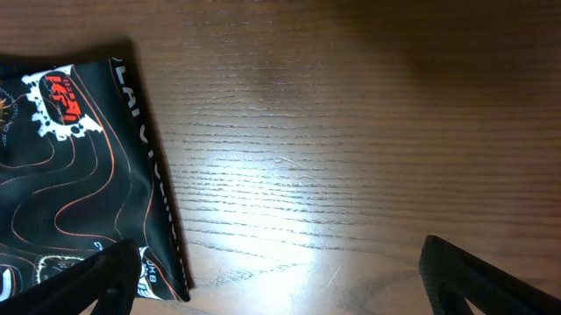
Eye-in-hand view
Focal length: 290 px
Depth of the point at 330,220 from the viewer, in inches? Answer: Its depth is about 7.3 inches.
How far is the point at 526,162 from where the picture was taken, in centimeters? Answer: Somewhere near 16.2 centimeters.
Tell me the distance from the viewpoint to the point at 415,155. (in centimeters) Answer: I'd estimate 16.7 centimeters.
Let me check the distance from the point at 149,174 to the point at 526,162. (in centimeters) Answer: Close to 22.6 centimeters.
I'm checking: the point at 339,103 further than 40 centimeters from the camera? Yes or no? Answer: no
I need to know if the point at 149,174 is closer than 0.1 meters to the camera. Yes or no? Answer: no
